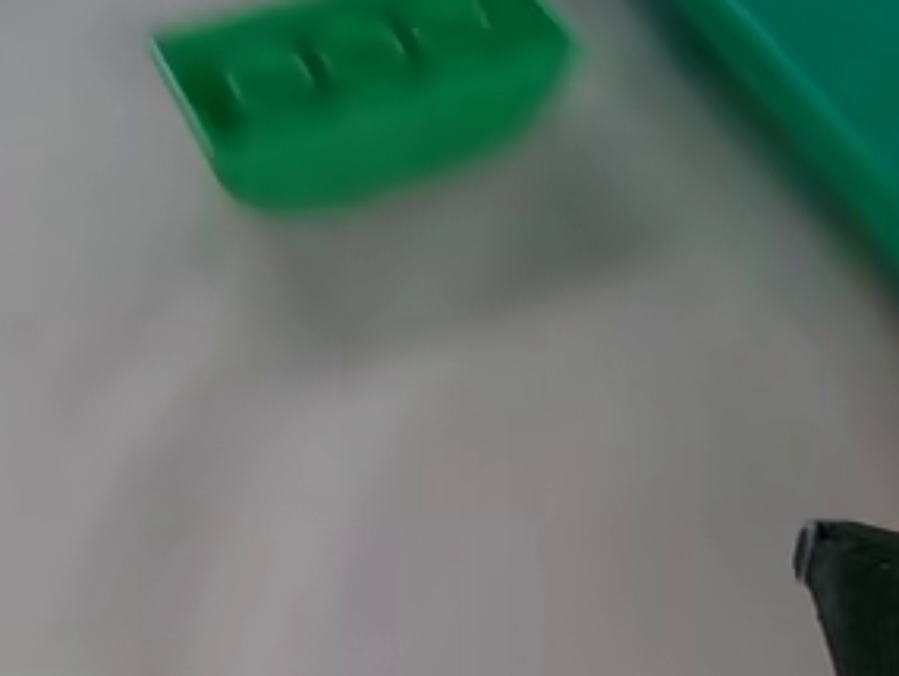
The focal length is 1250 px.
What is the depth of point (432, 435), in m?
0.189
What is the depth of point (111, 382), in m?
0.197
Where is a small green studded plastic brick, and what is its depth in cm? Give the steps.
Position in the image: (347, 92)
Edges: (195, 134), (567, 31)
Span in pixels = sqrt((567 - 195)^2 + (134 - 31)^2) = 386 px
True span ≈ 6.0 cm
Distance = focal length * true span / span in pixels = 1250 * 6.0 / 386 = 19.4 cm
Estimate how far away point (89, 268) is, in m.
0.209
